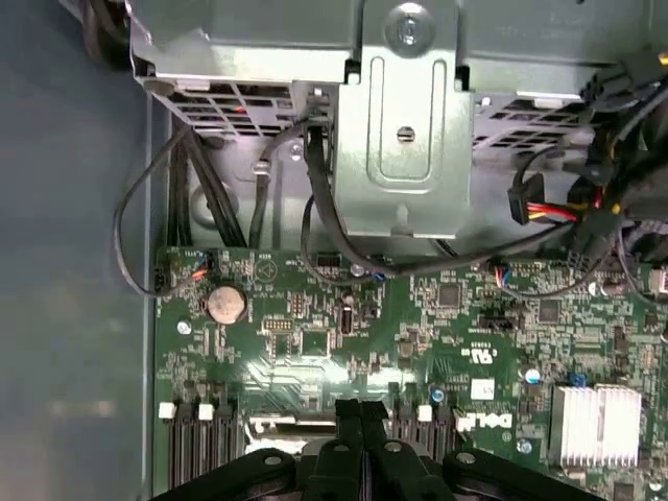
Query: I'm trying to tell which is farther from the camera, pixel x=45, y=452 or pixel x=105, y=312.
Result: pixel x=105, y=312
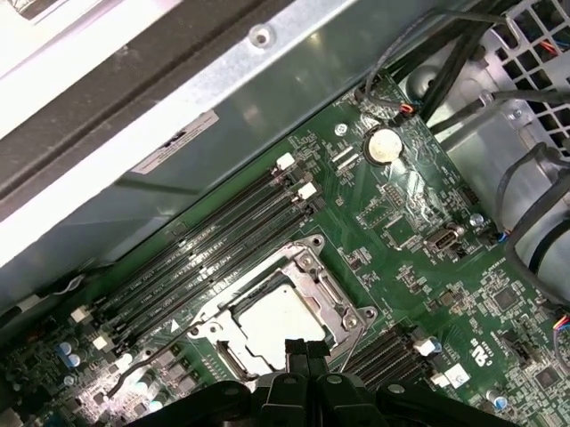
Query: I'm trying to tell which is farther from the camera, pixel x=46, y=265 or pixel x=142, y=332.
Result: pixel x=142, y=332
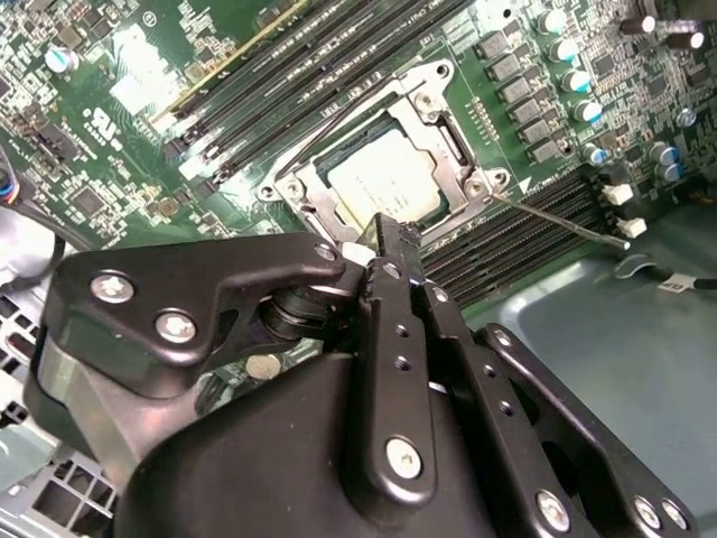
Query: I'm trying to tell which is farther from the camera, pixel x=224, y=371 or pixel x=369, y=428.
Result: pixel x=224, y=371
